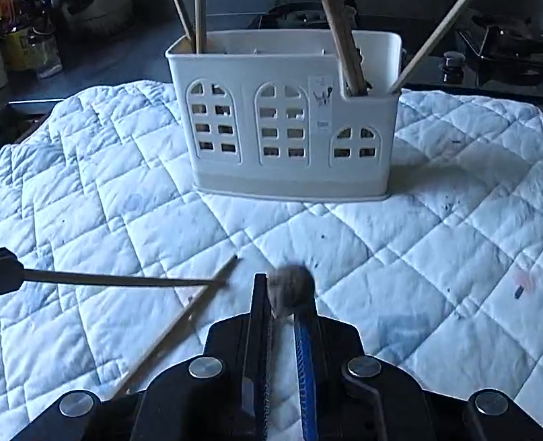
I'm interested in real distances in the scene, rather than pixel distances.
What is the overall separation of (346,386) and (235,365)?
2.4 cm

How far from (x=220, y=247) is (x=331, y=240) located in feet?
0.308

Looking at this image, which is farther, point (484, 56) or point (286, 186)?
point (484, 56)

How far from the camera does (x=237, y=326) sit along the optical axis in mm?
98

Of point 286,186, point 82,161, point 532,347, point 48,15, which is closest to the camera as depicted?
point 532,347

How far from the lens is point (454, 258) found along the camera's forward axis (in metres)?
0.320

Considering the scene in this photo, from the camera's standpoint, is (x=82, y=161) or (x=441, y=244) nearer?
(x=441, y=244)

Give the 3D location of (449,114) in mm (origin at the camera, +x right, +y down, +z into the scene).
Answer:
(232, -135, 492)

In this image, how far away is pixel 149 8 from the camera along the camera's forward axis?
102.5cm

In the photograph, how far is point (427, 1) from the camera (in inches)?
34.81

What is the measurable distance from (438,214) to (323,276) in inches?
5.08

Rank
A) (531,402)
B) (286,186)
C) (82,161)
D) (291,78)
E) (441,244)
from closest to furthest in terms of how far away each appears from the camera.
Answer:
(531,402) → (291,78) → (441,244) → (286,186) → (82,161)

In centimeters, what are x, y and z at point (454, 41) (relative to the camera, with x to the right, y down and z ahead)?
(39.5, -37.8, 76.9)

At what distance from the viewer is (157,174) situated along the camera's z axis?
434mm

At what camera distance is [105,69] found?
2.555ft

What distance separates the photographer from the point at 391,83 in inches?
13.33

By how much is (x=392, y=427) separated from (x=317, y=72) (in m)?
0.279

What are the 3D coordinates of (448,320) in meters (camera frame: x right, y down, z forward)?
(0.128, 0.075, 0.278)

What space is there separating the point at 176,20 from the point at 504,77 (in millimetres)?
826

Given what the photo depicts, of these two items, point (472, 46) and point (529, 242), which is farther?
point (472, 46)

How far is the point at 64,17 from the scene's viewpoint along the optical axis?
0.842m

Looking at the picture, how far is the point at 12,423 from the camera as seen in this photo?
22.5cm

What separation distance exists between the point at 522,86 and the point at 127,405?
2.499 feet
